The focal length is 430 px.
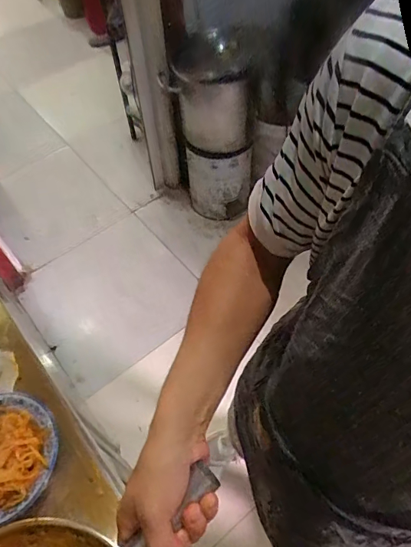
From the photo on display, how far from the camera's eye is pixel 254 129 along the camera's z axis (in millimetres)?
1601

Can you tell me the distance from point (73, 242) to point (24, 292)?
30.1 cm

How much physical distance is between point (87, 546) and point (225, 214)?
1508 mm

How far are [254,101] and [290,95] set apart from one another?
0.858 feet

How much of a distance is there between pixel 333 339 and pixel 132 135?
75.58 inches

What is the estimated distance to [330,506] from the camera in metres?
0.417

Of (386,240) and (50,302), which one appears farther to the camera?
(50,302)

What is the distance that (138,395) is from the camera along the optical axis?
149.7cm

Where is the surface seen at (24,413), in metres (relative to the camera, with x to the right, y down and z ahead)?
(-0.259, 0.200, 0.621)

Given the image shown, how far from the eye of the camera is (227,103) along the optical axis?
1.461 metres

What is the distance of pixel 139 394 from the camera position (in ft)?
4.923

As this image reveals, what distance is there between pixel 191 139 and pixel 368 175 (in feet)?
4.177

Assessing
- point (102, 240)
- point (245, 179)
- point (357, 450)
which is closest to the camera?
point (357, 450)

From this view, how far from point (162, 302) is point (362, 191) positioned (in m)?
1.634

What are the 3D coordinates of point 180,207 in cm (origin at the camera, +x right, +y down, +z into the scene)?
(-11.3, -29.7, 196.3)

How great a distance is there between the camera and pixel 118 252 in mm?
1905

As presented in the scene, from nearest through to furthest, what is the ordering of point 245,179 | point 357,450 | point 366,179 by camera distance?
point 366,179 < point 357,450 < point 245,179

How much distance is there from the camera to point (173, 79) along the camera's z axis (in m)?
1.393

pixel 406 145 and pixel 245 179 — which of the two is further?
pixel 245 179

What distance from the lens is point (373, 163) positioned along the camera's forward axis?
0.280m

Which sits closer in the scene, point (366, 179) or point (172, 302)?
point (366, 179)

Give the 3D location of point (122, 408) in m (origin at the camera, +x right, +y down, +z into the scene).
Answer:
(-0.282, 0.459, 1.472)

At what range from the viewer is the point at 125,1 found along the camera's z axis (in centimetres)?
141.2
